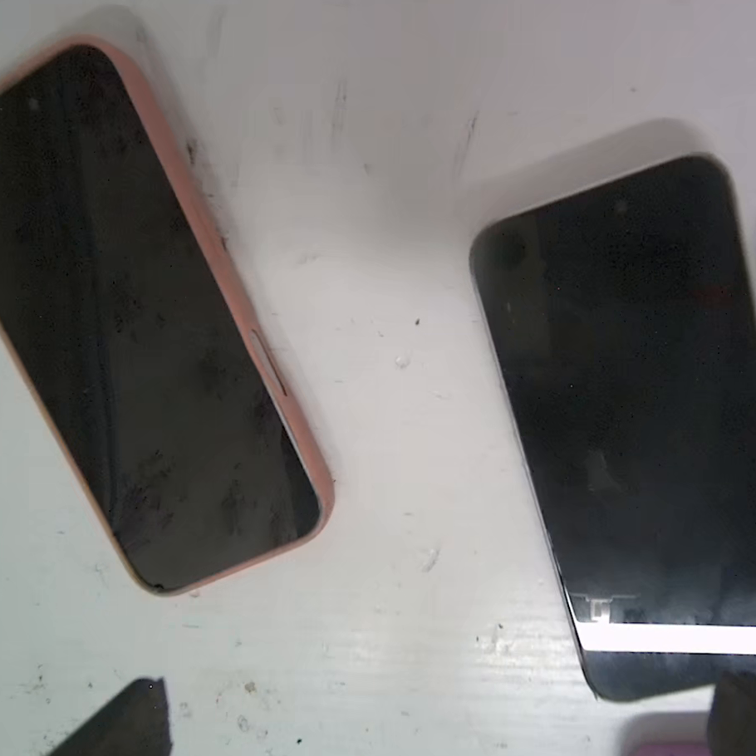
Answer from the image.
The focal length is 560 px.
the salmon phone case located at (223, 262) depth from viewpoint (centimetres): 16.5
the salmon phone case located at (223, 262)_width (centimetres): 7.6
